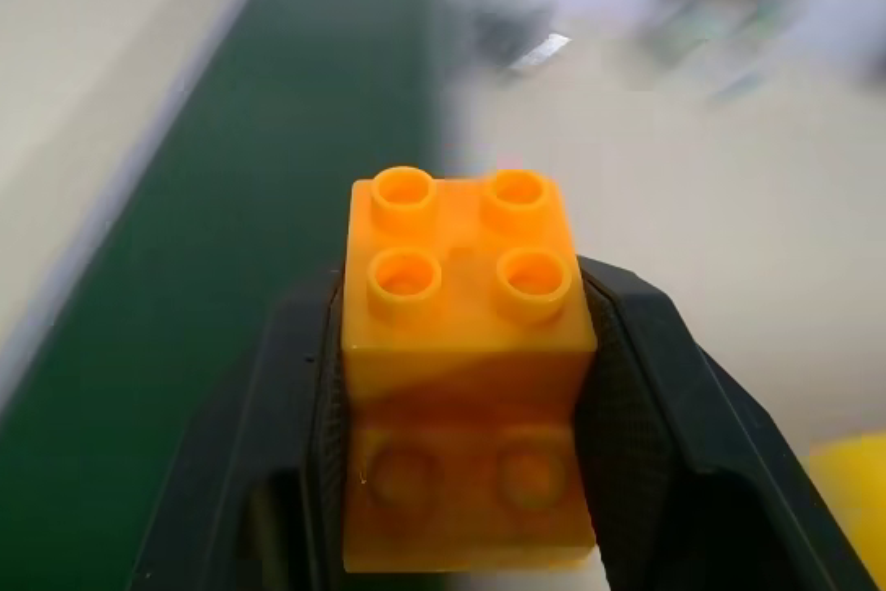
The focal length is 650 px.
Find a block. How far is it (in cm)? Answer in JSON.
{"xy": [468, 383], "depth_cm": 7.6}
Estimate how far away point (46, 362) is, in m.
0.124
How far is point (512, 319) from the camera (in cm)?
7.5
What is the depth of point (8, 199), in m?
0.266
